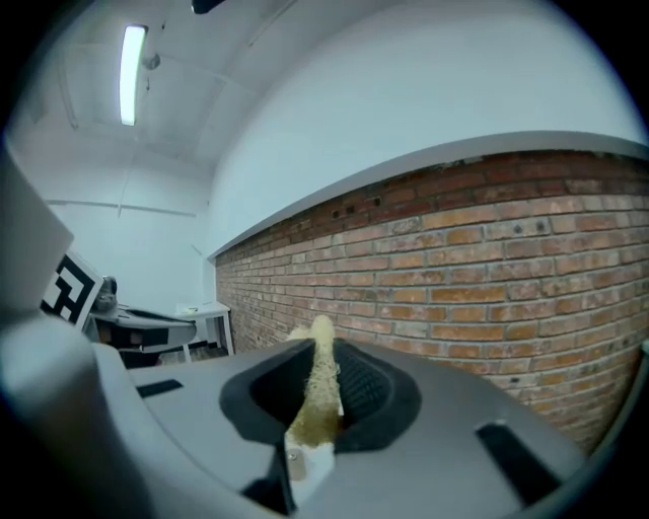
> Point (432, 277) closer than 190 millimeters to the lens? Yes or no?
No.
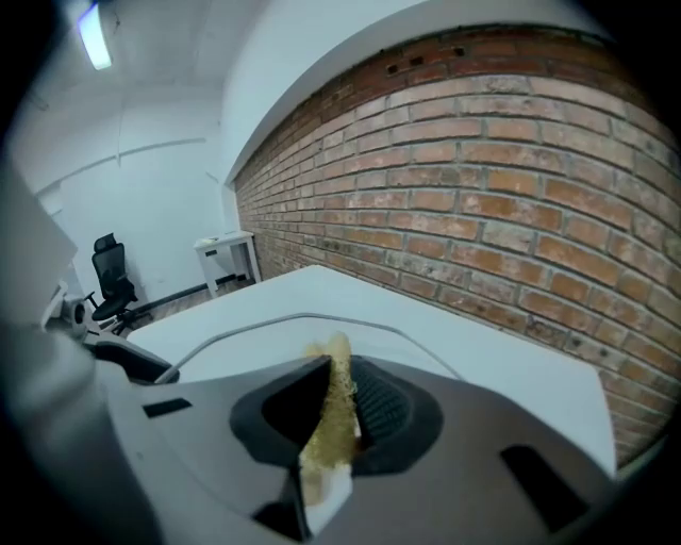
> Point (467, 374) closer than 92 millimeters to the lens? Yes or no?
No.
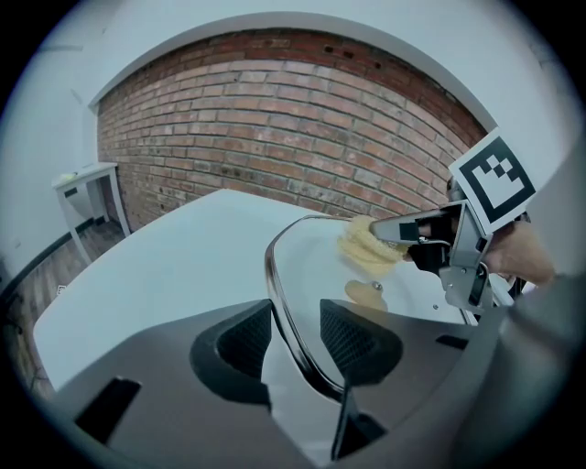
> The yellow scrubbing sponge at (367, 246) closer than 120 millimeters to the lens? Yes or no?
No.
